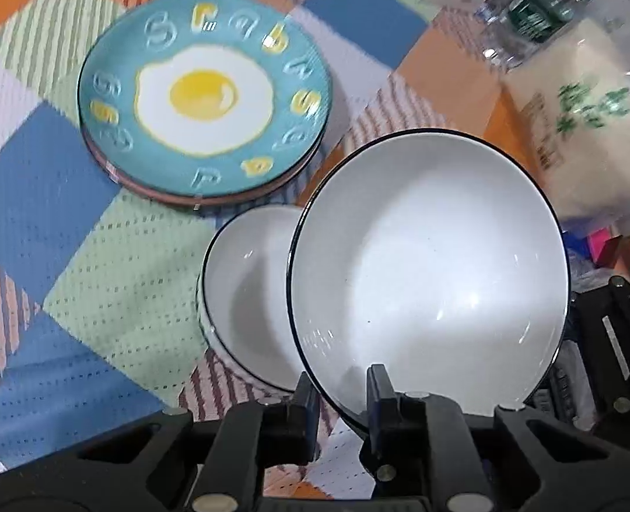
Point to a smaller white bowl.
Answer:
(247, 291)

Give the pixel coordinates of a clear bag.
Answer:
(620,111)

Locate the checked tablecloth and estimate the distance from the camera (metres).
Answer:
(14, 198), 0.288 metres

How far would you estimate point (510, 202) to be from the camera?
0.572ft

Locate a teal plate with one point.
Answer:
(206, 93)

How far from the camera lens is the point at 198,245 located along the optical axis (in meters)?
0.325

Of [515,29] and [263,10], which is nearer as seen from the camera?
[263,10]

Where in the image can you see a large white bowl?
(428, 291)

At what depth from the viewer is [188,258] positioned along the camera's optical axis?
321 mm

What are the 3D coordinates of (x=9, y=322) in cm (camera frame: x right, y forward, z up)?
(-23.2, 26.6, -4.7)

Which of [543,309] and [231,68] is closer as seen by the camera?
[543,309]

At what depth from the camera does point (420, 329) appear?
191mm

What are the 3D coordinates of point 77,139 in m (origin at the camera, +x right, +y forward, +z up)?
(-0.199, 0.316, 0.099)

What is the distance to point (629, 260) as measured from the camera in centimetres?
45.4

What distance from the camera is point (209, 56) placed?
0.344m

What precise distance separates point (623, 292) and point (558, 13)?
39.4 centimetres

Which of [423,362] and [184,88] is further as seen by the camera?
[184,88]

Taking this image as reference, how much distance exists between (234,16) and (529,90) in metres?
0.325

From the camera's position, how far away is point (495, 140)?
0.454 metres

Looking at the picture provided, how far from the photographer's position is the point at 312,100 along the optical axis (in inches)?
13.55

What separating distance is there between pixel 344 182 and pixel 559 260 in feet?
0.325

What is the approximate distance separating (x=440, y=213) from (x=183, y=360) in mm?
213
